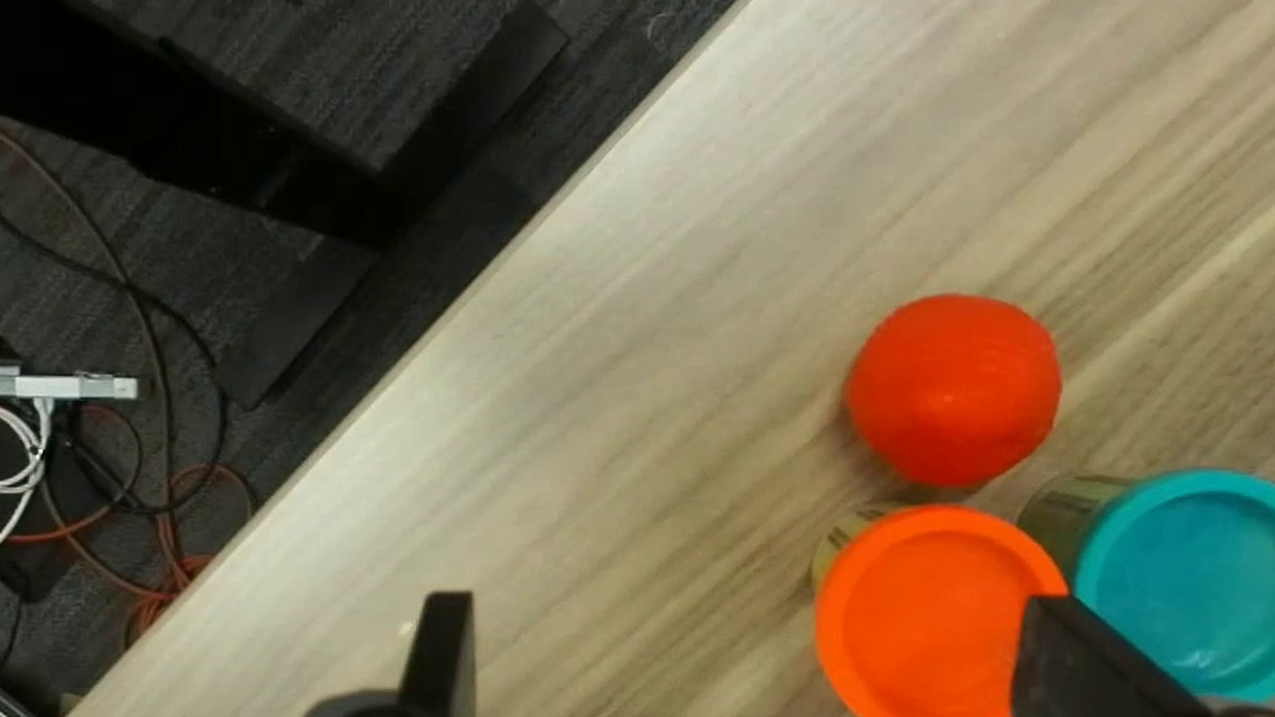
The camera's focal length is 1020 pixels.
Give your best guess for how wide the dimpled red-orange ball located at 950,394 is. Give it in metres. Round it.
Close to 0.04 m.
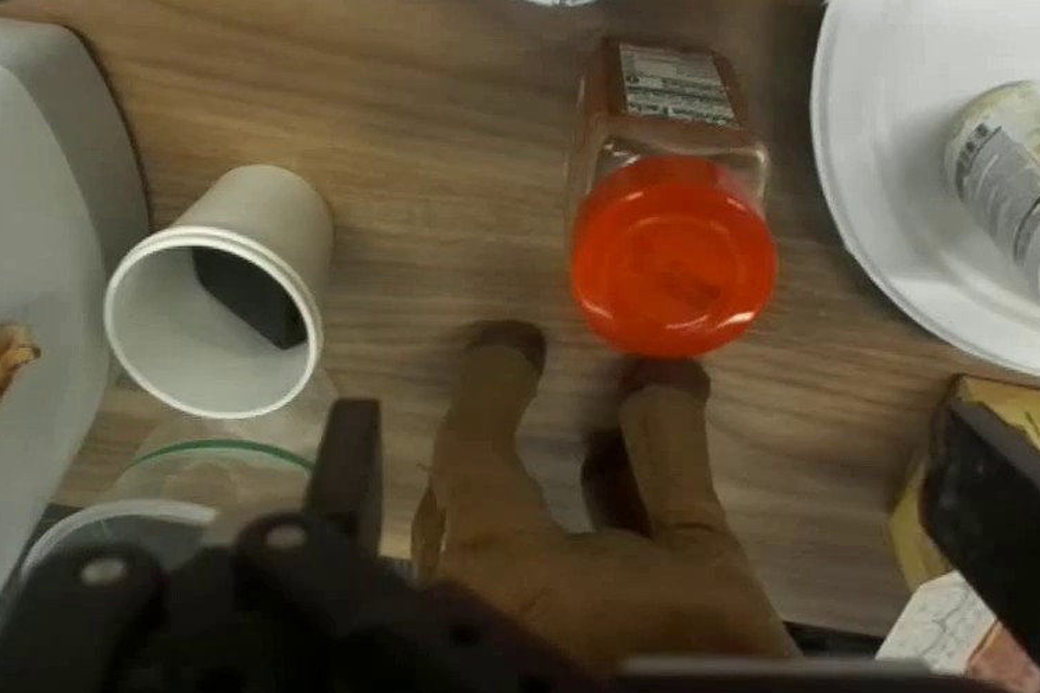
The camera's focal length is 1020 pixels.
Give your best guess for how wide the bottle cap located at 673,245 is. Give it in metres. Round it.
Close to 0.04 m.
